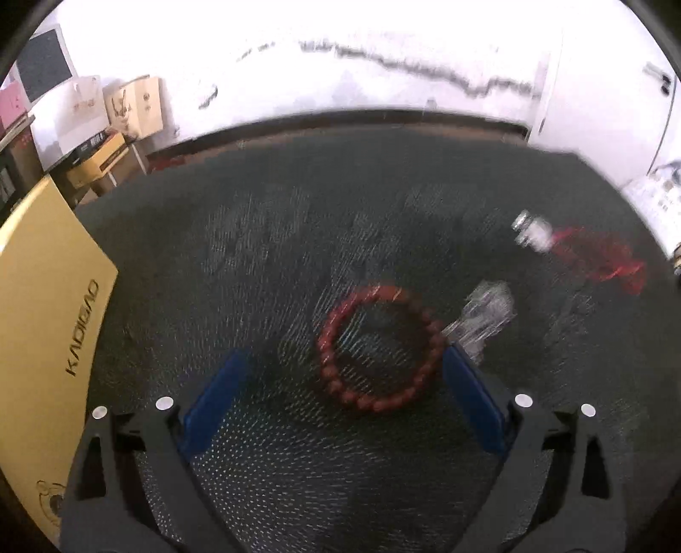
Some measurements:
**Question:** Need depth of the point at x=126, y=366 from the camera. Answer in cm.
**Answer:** 12.1 centimeters

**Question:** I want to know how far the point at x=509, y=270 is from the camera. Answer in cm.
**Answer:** 15.4 centimeters

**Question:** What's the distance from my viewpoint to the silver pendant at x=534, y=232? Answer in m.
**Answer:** 0.170 meters

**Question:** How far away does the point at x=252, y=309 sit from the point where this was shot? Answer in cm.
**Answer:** 14.5 centimeters

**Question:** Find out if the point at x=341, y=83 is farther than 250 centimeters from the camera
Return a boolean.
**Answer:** false

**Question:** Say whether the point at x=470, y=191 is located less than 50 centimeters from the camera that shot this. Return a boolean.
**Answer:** true

